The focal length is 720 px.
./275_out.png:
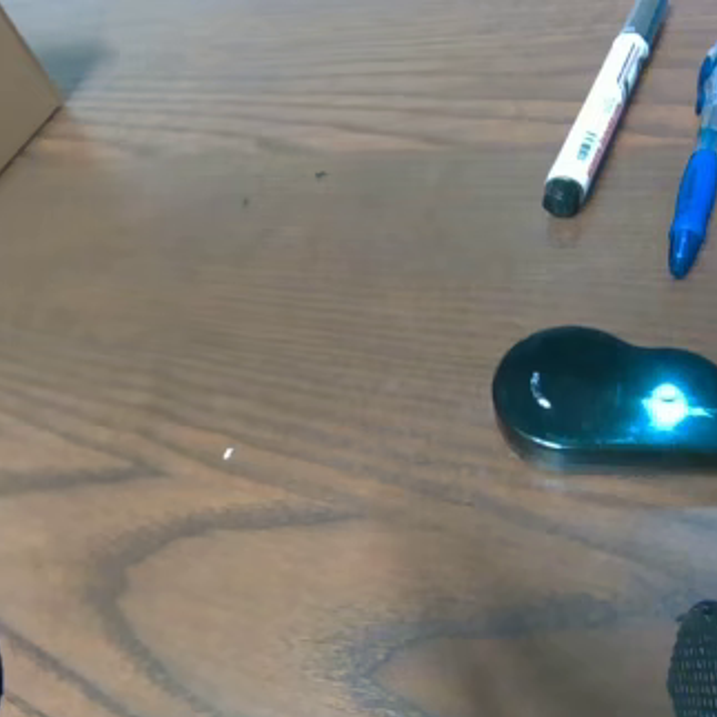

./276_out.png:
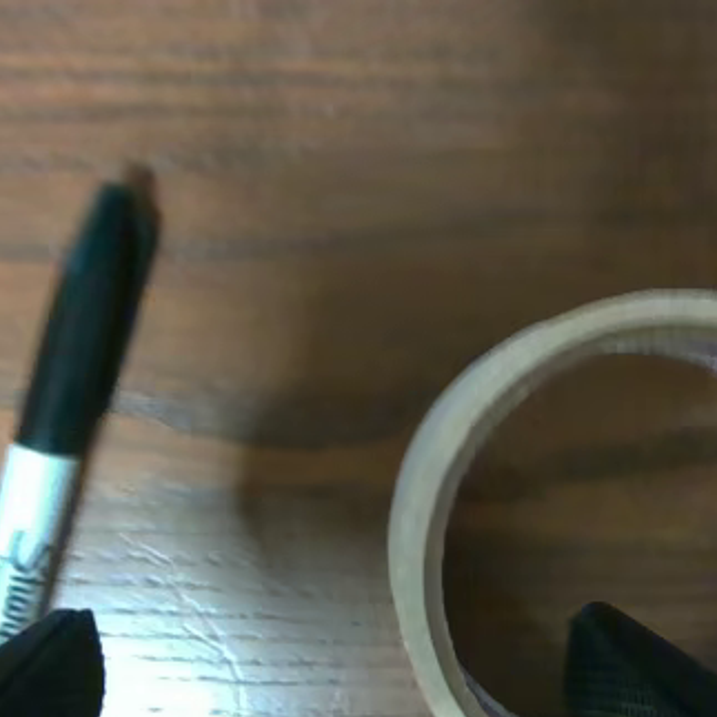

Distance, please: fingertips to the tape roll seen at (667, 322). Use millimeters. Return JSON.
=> {"estimate_mm": 74}
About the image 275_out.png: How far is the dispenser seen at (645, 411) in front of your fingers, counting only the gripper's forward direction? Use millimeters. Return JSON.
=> {"estimate_mm": 113}
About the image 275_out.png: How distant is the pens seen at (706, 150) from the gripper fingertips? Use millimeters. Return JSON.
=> {"estimate_mm": 253}
